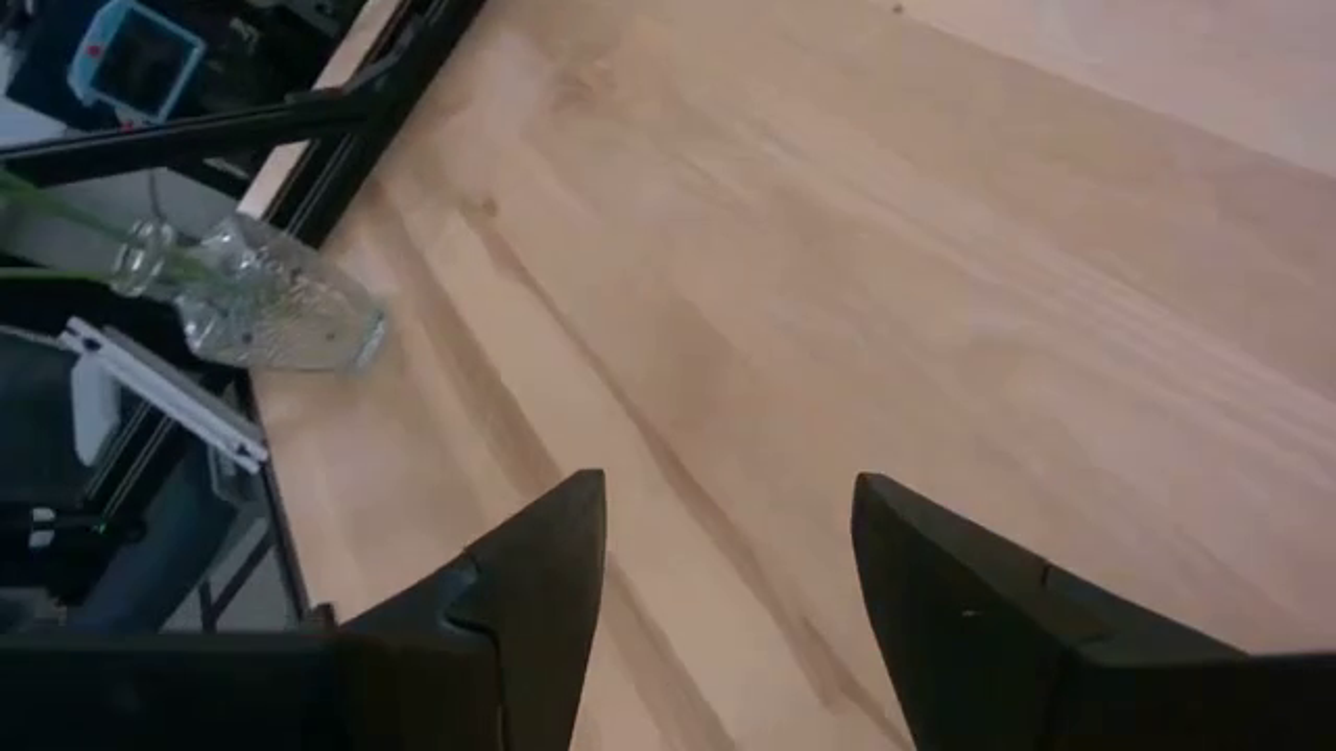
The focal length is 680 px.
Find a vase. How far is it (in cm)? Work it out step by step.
Pixel: (276, 311)
Edges: (217, 361), (282, 232)
Size in pixels = √((282 - 217)² + (361 - 232)²) = 144 px
True size ≈ 8.0 cm
Depth = focal length × true size / size in pixels = 680 × 8.0 / 144 = 37.8 cm
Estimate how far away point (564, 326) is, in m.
0.329
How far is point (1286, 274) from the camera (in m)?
0.175
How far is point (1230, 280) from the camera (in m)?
0.182
